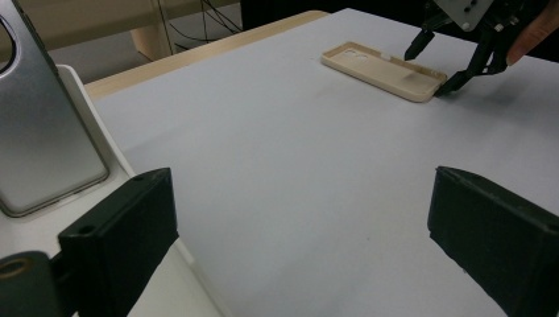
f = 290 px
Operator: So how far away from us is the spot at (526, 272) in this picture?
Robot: 0.062 m
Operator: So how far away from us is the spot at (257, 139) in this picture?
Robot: 0.308 m
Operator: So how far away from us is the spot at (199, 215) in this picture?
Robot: 0.236 m
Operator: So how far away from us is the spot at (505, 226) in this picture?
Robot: 0.066 m
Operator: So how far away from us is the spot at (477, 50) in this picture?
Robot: 0.316 m
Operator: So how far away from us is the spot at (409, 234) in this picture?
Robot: 0.224 m
